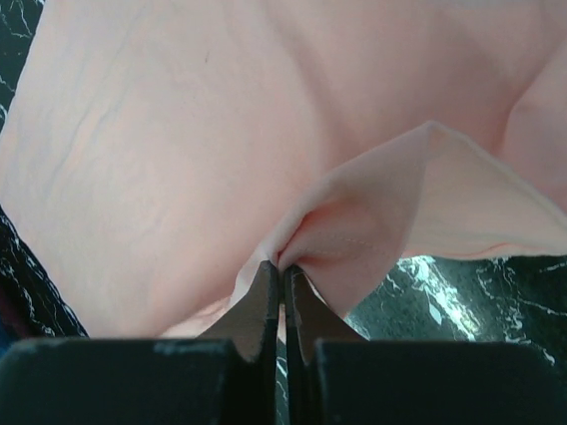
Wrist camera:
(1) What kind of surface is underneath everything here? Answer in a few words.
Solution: A dark green, marble-look surface
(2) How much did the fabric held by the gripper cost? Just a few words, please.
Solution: Can't tell from a photo
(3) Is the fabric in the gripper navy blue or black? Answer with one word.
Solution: Pink
(4) Please tell me the depth of the spot at x=403, y=37 as seen from the camera. Tell me briefly.
Solution: 22.8cm from the camera.
